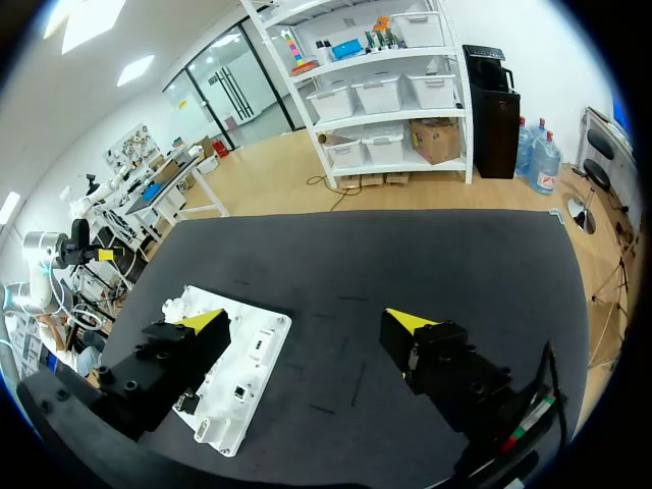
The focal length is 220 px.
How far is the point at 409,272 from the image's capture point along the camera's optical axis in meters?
0.286

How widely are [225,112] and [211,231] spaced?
130.01 inches

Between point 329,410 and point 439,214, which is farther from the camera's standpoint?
point 439,214

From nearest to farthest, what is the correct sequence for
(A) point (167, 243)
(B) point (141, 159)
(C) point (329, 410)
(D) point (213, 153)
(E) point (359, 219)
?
(C) point (329, 410), (E) point (359, 219), (A) point (167, 243), (B) point (141, 159), (D) point (213, 153)

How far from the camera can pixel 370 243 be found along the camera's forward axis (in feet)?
1.140

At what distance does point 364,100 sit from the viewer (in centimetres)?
110.5

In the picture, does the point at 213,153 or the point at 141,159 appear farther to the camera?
the point at 213,153

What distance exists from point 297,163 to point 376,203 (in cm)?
114.8

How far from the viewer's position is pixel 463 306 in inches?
8.65

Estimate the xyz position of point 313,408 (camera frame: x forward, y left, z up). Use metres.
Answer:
(0.208, 0.002, -0.211)

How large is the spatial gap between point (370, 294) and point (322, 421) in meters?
0.186

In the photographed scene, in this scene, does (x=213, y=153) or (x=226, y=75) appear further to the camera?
(x=213, y=153)

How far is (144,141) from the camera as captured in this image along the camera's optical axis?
7.700ft

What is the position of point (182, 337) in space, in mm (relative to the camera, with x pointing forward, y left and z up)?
(63, 49, -37)

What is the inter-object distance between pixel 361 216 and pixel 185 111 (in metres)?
4.025

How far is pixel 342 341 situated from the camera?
25.8 cm

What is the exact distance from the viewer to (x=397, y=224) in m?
0.351

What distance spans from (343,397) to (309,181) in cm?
183.3

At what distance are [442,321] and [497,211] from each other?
9.04 inches

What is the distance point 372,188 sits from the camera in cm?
152.9

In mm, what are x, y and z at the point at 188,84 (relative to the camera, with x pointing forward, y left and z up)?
(2418, 2086, 2573)

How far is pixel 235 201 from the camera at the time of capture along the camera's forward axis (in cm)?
216.3

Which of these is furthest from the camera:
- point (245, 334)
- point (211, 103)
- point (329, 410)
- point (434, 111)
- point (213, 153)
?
point (213, 153)
